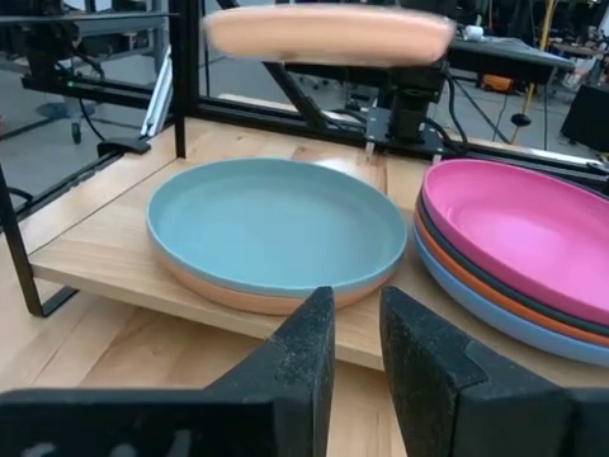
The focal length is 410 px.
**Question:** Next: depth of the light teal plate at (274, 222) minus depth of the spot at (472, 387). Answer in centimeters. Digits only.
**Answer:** 27.6

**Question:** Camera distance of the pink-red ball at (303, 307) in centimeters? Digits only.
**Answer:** Not in the image.

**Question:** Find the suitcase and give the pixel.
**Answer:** Can't see any suitcase.

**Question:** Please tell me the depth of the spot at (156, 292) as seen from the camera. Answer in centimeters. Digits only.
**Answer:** 24.5

